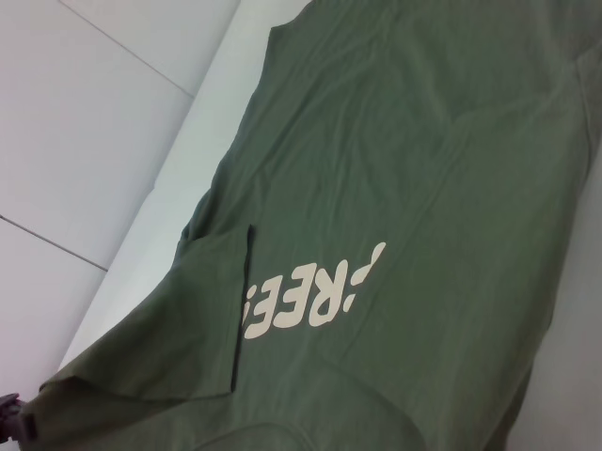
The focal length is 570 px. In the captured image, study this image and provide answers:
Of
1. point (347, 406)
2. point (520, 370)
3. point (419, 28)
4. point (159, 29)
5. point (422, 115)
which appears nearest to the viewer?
point (520, 370)

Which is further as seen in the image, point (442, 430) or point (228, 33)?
point (228, 33)

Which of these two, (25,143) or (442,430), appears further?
(25,143)

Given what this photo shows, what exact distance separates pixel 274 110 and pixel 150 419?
0.381 meters

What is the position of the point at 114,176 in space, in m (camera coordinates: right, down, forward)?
(-0.341, -0.092, 1.019)

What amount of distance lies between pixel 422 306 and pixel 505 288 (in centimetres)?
5.4

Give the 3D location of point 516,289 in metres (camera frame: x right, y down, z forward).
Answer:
(0.103, 0.031, 0.281)

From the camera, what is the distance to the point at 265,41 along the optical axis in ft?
2.944

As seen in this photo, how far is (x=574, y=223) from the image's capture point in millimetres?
285

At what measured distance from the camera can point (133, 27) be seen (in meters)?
1.082

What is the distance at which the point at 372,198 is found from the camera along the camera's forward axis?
0.421 metres

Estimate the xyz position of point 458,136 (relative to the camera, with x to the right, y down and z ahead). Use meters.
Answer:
(0.100, -0.060, 0.375)

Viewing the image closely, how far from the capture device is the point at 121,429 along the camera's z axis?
0.497m

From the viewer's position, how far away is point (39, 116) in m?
0.956

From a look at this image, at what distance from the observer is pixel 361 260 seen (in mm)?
394

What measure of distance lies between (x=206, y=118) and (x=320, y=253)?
58.3cm

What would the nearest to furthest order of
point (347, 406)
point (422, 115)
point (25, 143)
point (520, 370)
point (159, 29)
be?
point (520, 370), point (347, 406), point (422, 115), point (25, 143), point (159, 29)

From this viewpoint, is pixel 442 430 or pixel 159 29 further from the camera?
pixel 159 29

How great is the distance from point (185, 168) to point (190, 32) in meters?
0.396

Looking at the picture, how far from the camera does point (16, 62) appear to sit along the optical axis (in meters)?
0.945

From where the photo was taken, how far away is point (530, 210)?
29.9cm

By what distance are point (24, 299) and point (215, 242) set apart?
467 mm

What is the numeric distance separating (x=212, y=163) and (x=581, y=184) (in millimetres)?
584
